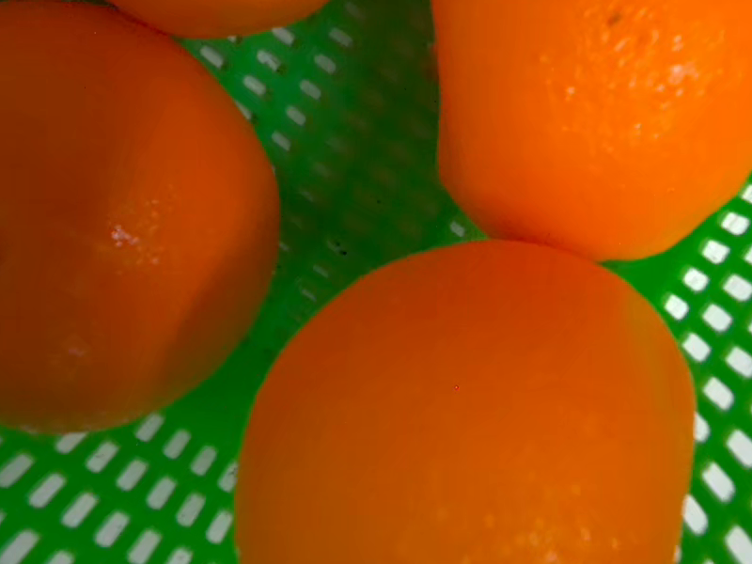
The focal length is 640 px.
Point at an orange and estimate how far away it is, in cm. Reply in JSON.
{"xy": [458, 516], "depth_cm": 5.9}
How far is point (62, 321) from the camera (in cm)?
10.3
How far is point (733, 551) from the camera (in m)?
0.112
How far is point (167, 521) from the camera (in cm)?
13.6
